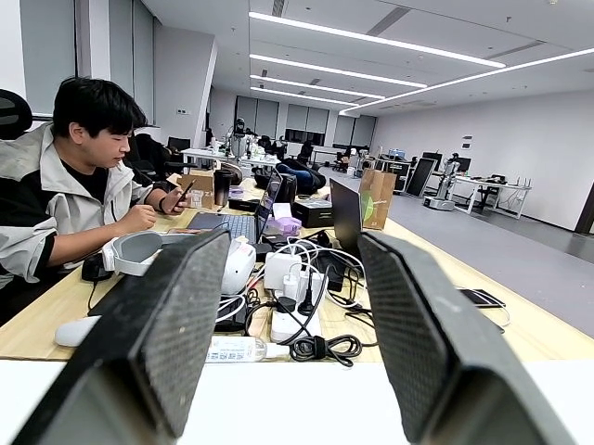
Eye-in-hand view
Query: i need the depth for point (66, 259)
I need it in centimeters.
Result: 77
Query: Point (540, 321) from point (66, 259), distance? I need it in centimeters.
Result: 125
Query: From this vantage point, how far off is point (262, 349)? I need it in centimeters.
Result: 45
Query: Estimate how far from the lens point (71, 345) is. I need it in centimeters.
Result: 42
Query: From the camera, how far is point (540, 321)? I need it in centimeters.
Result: 70
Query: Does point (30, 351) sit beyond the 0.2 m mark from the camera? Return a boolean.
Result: true
